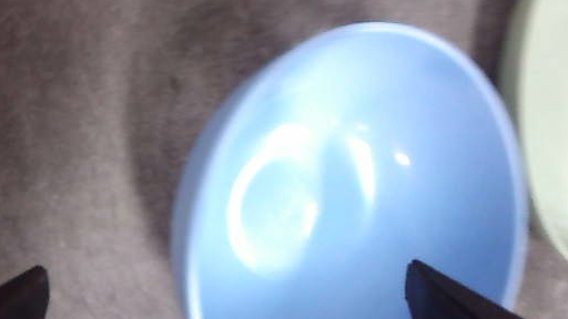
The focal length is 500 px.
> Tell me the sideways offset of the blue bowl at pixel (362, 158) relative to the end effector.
54 mm to the right
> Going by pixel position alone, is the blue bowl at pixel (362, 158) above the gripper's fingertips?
yes
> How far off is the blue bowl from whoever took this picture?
207 mm
